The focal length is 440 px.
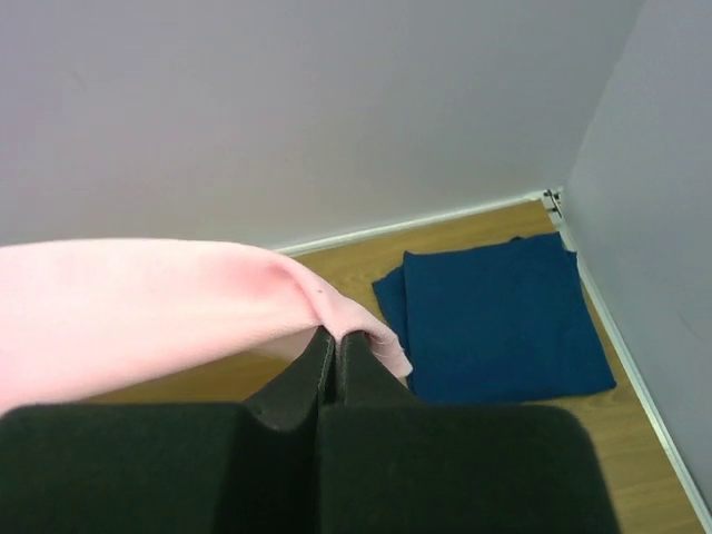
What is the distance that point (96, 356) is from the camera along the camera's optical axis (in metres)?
0.181

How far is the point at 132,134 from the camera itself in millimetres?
451

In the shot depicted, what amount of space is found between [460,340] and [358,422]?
519mm

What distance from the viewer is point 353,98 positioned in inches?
18.10

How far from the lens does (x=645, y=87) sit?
441mm

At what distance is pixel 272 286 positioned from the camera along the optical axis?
0.159m

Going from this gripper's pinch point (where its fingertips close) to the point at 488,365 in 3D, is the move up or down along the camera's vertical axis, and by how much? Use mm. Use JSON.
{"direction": "down", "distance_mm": 94}

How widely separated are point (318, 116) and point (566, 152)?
0.350m

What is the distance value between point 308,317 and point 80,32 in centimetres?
36.6

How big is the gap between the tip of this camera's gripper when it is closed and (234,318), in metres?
0.044

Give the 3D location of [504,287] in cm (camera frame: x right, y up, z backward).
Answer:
(18.6, -2.3, -55.9)

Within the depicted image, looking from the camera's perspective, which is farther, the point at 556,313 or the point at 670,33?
the point at 556,313

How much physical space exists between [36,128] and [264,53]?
9.48 inches

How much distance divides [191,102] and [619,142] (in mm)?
474

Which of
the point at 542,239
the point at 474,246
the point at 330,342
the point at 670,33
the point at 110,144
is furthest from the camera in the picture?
the point at 474,246

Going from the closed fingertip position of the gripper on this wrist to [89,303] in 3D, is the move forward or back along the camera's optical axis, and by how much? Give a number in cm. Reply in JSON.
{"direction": "forward", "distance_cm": 2.8}

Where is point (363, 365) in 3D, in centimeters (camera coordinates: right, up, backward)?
(0.1, -2.2, -10.0)

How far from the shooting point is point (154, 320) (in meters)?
0.174

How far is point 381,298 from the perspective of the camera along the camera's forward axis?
590mm

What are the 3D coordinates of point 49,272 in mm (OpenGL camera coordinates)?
(-125, -1, -175)

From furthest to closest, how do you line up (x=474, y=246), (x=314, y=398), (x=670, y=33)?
(x=474, y=246), (x=670, y=33), (x=314, y=398)

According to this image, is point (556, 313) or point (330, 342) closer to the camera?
point (330, 342)

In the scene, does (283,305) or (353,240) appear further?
(353,240)

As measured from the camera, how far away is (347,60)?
42.1 cm

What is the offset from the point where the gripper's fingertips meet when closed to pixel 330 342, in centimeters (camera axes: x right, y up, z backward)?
(-0.2, 0.0, 3.0)

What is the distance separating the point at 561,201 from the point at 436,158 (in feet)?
0.767

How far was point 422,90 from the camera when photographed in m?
0.466
